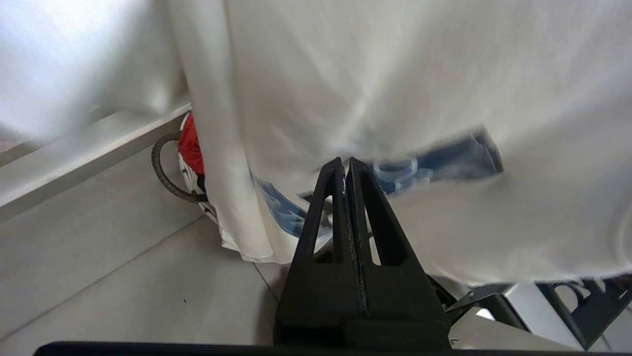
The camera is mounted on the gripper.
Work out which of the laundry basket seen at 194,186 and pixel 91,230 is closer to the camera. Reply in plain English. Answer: The nearer one is the laundry basket seen at 194,186.
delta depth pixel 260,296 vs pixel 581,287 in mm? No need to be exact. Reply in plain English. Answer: Pixel 260,296 sits 316 mm further back.
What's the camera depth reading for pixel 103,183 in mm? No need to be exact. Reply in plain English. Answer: Approximately 844 mm.
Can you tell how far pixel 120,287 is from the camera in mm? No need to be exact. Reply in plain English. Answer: Maybe 791 mm.
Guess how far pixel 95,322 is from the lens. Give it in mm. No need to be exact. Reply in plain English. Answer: Depth: 762 mm.
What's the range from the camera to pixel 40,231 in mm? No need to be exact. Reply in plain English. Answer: Maybe 797 mm.
